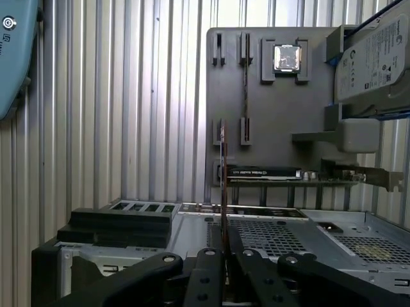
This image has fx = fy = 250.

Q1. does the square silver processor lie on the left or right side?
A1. right

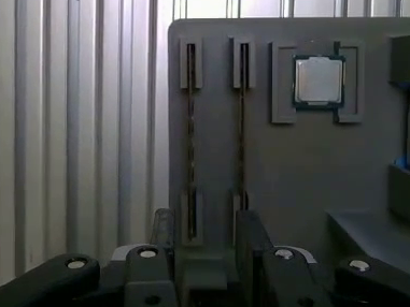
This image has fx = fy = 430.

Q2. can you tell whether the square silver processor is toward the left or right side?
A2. right

